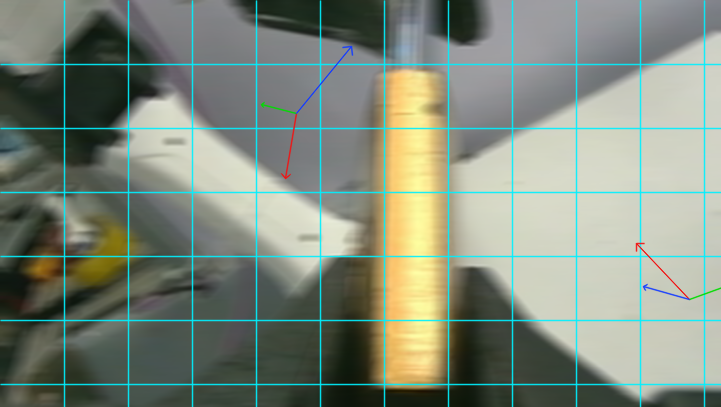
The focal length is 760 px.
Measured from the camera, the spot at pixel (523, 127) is 875 millimeters away.
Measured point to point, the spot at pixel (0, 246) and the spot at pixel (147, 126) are 1084 millimeters apart.
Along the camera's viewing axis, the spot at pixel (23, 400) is 959 millimeters out.
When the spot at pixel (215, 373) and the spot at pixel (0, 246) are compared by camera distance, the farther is the spot at pixel (0, 246).
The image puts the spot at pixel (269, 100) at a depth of 822 millimeters.
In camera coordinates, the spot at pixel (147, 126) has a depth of 550 millimeters.
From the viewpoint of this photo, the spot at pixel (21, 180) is 1407 millimeters away.
